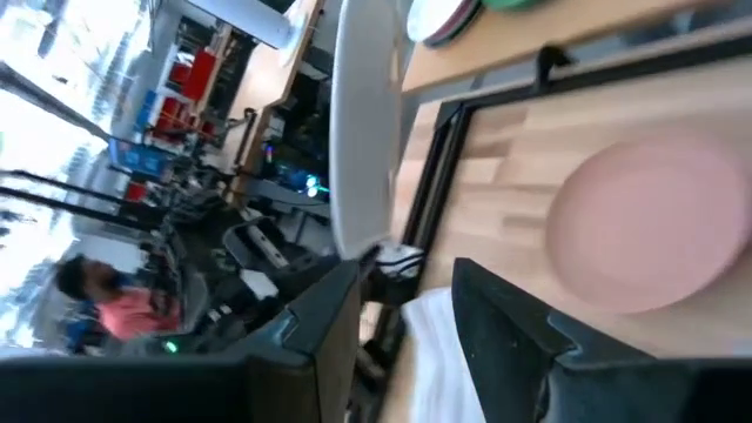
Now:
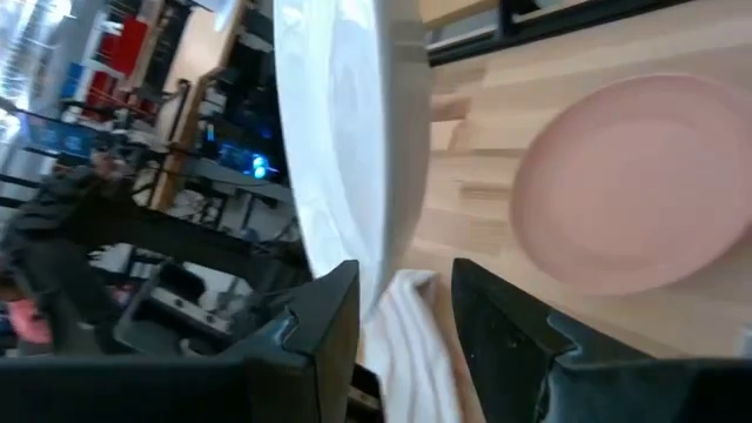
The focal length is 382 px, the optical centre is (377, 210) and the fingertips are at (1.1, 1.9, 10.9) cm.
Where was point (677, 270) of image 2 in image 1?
[681, 291]
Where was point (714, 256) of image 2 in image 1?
[713, 277]
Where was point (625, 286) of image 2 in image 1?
[637, 304]
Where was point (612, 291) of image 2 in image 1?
[628, 310]
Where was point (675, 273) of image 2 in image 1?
[680, 293]
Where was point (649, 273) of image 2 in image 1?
[658, 294]
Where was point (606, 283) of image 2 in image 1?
[622, 303]
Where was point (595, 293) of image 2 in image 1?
[613, 311]
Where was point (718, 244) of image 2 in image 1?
[713, 271]
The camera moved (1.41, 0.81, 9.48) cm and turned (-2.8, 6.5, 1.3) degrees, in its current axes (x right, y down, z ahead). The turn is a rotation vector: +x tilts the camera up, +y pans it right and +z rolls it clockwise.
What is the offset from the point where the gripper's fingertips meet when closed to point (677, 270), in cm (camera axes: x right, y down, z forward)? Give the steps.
In image 1: (681, 291)
Lens distortion: small
Corrected for the turn = (681, 291) rotated by (2.8, -6.5, -1.3) degrees = (615, 260)
Shift in x = 615 - 677 = -62 px
Pixels from centre = 615 - 377 = 238 px
Depth = (focal length · move right - pixels from centre · move ahead) / shift = (382 · 1.41 - 238 · 9.48) / (-62) = (538.62 - 2256.24) / (-62) = -1717.62 / (-62) = 27.7 cm
Right of the camera ≈ 22.1 cm
Down from the camera ≈ 4.5 cm
Offset = (right, down, depth) - fingertips = (22.1, 4.5, 27.7) - (1.1, 1.9, 10.9) = (21.0, 2.6, 16.8) cm
If I closed now, would that point be between the fingertips? no
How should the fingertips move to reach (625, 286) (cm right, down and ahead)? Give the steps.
In image 1: (637, 304)
Lens distortion: small
Corrected for the turn = (637, 304) rotated by (2.8, -6.5, -1.3) degrees = (577, 274)
Shift in x = 577 - 625 = -48 px
Pixels from centre = 577 - 377 = 200 px
Depth = (focal length · move right - pixels from centre · move ahead) / shift = (382 · 1.41 - 200 · 9.48) / (-48) = (538.62 - 1896) / (-48) = -1357.38 / (-48) = 28.3 cm
Right of the camera ≈ 18.7 cm
Down from the camera ≈ 5.7 cm
Offset = (right, down, depth) - fingertips = (18.7, 5.7, 28.3) - (1.1, 1.9, 10.9) = (17.6, 3.8, 17.4) cm
If I closed now, would that point be between the fingertips? no
